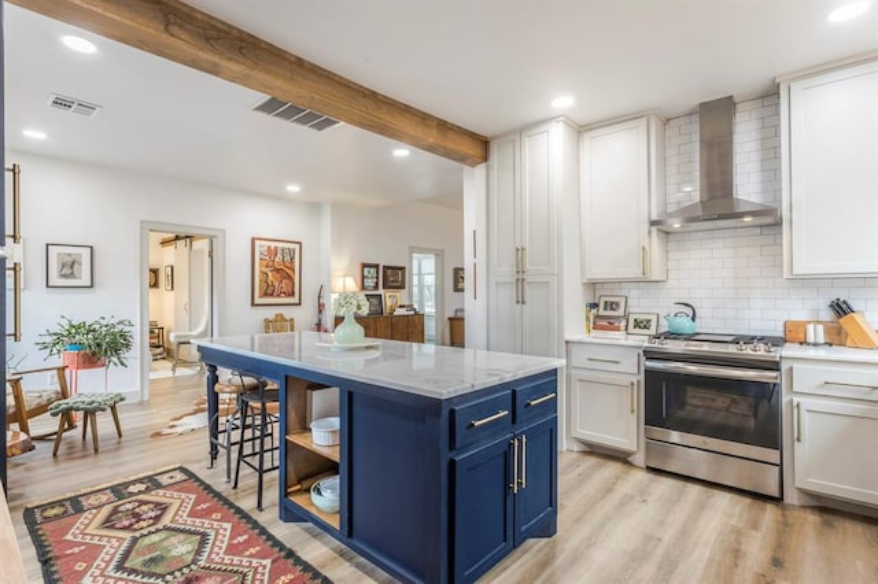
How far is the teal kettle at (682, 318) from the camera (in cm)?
324.0
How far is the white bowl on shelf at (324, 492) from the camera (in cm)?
227.1
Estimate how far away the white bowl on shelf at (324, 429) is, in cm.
228.5
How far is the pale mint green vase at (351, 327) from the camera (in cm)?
272.9
